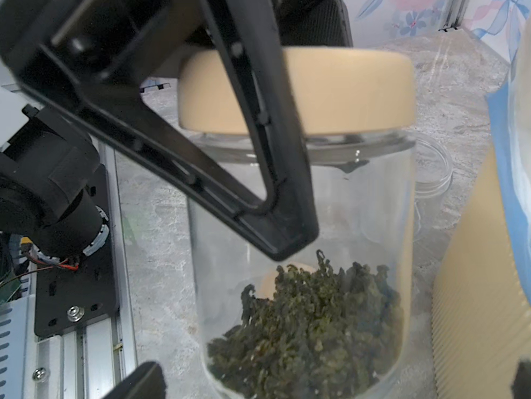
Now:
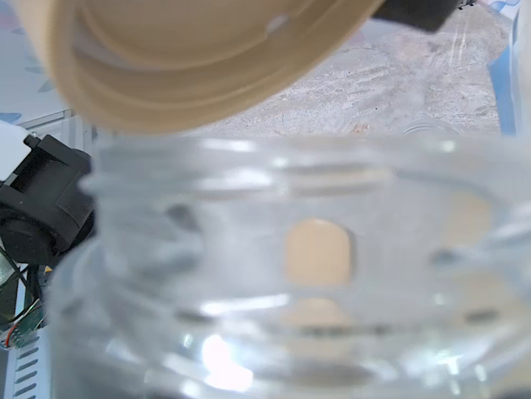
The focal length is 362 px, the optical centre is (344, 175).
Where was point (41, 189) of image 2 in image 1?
[35, 160]
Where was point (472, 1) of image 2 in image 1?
[456, 25]
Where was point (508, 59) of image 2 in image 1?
[506, 96]
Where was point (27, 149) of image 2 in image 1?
[25, 119]
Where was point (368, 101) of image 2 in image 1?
hidden
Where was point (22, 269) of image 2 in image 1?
out of view
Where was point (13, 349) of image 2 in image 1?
out of view
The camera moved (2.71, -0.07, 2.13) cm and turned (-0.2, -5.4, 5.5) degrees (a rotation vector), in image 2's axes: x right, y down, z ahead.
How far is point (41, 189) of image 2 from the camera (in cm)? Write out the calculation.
Same point in image 1: (35, 160)
Lens distortion: small
Without the rotation = (35, 160) rotated by (0.2, 5.4, -5.5) degrees = (90, 186)
Parallax in x = 90 - 41 = 49 px
Pixels from centre = 90 - 344 = -254 px
Depth = (focal length · move right - pixels from centre · move ahead) / parallax = (362 · 2.71 - (-254) · 2.13) / 49 = (981.02 - (-541.02)) / 49 = 1522.04 / 49 = 31.1 cm
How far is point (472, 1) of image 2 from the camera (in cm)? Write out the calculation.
Same point in image 1: (456, 25)
Lens distortion: small, but non-square pixels can throw off triangulation
Depth ≈ 81.0 cm
